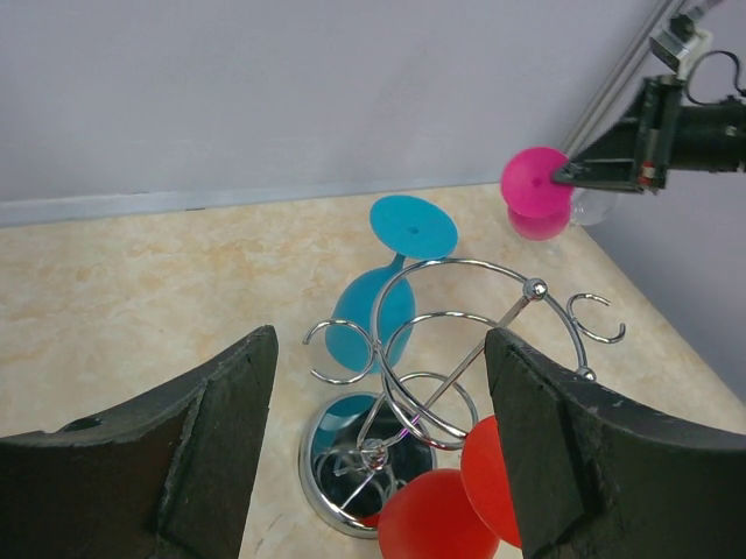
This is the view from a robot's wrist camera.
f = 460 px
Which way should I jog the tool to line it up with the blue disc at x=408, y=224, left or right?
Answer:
right
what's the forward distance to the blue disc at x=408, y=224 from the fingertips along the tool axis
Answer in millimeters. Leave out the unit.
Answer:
195
